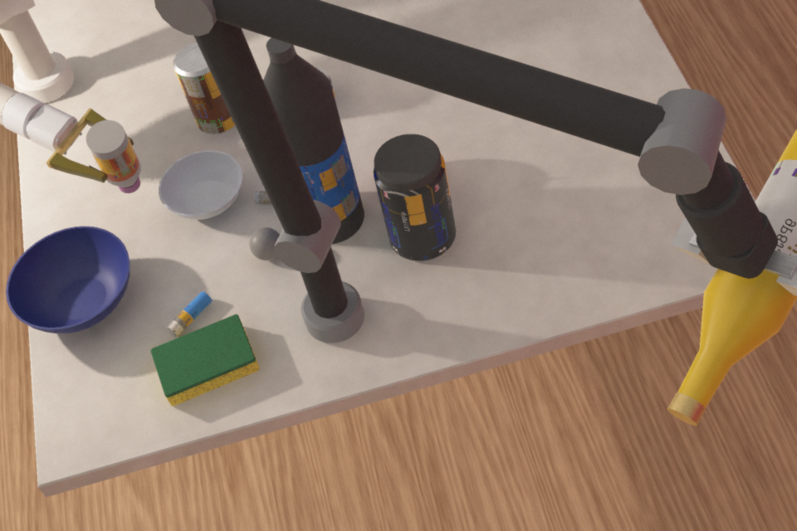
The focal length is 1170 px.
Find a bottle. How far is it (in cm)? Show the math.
Position in the image: (114, 155)
Edges: (99, 165), (133, 148)
Apparent span = √((133 − 99)² + (165 − 148)²) = 38 px
True span ≈ 4.7 cm
Depth = focal length × true span / apparent span = 1170 × 4.7 / 38 = 144.7 cm
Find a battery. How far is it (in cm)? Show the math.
Position in the image: (188, 314)
Edges: (170, 333), (208, 295)
Apparent span = √((208 − 170)² + (333 − 295)²) = 54 px
True span ≈ 6.7 cm
Depth = focal length × true span / apparent span = 1170 × 6.7 / 54 = 145.2 cm
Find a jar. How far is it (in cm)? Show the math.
Position in the image: (414, 197)
Edges: (380, 203), (449, 191)
Apparent span = √((449 − 380)² + (203 − 191)²) = 70 px
True span ≈ 8.4 cm
Depth = focal length × true span / apparent span = 1170 × 8.4 / 70 = 140.4 cm
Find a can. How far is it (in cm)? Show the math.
Position in the image: (202, 91)
Edges: (181, 50), (219, 133)
Apparent span = √((219 − 181)² + (133 − 50)²) = 91 px
True span ≈ 12.9 cm
Depth = focal length × true span / apparent span = 1170 × 12.9 / 91 = 165.9 cm
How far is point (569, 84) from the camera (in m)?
0.924
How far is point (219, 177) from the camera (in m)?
1.600
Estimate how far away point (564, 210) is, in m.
1.491
